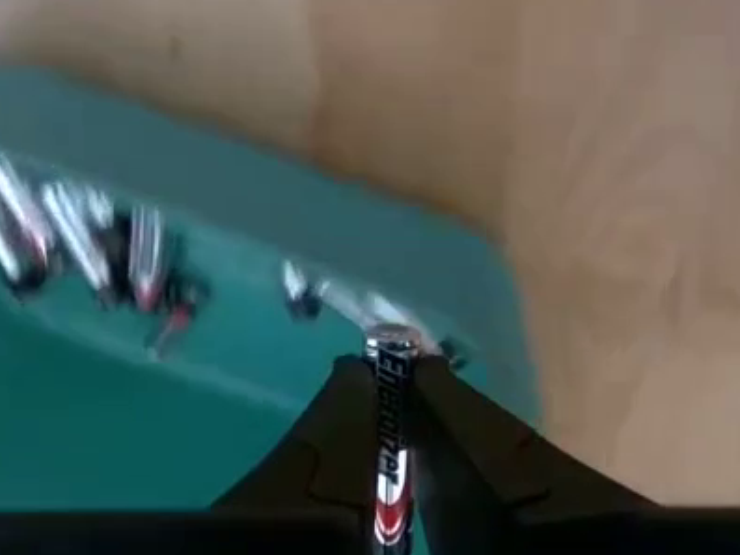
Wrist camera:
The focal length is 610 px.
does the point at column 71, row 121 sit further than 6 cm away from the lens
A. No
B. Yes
B.
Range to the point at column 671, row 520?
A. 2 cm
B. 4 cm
B.
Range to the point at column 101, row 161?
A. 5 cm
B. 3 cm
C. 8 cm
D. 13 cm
D.
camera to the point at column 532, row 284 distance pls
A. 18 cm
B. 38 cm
A.
